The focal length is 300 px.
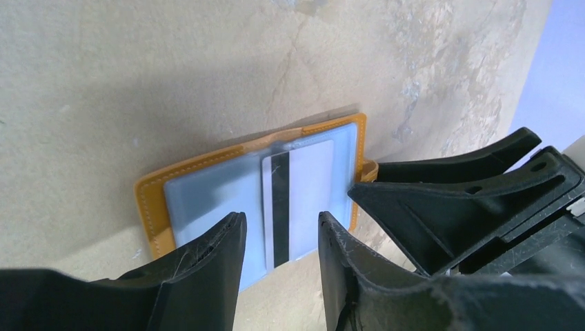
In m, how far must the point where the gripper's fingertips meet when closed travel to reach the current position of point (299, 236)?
0.069

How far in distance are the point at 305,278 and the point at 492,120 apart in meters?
0.373

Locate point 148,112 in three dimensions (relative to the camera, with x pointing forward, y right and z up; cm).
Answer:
(12.9, -6.5, 2.4)

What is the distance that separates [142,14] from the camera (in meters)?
0.114

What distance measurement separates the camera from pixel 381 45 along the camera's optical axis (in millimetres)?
213

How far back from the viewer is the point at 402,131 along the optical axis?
275mm

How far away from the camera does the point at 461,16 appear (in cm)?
27.2

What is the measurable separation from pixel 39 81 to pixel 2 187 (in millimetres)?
41

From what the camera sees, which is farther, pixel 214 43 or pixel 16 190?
pixel 214 43

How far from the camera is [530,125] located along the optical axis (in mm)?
514

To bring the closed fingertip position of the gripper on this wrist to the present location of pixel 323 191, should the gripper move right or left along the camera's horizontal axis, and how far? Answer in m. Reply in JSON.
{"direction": "right", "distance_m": 0.027}

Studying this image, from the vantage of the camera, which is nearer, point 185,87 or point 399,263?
point 185,87

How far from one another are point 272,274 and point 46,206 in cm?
15.1

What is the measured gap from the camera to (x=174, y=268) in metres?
0.076

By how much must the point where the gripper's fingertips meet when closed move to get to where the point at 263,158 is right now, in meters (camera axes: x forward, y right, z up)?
(0.022, -0.011, 0.031)

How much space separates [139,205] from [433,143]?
0.985 ft

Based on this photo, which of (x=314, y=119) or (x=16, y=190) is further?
(x=314, y=119)

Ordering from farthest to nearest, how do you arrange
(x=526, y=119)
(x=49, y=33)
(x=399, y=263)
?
(x=526, y=119) > (x=399, y=263) > (x=49, y=33)

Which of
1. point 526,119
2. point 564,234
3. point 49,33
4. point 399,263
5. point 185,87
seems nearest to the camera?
point 49,33

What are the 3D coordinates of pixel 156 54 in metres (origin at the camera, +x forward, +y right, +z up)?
(0.123, -0.058, 0.047)

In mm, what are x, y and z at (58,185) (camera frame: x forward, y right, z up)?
(116, -94, -7)

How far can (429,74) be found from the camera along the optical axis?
27.0 centimetres

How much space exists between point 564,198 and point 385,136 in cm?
13.2

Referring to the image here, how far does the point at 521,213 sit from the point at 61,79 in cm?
22.1

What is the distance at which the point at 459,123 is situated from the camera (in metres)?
0.358

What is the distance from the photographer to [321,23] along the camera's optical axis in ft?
0.563

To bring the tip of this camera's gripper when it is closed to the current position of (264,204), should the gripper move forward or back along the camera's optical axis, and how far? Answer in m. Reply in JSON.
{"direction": "forward", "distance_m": 0.033}
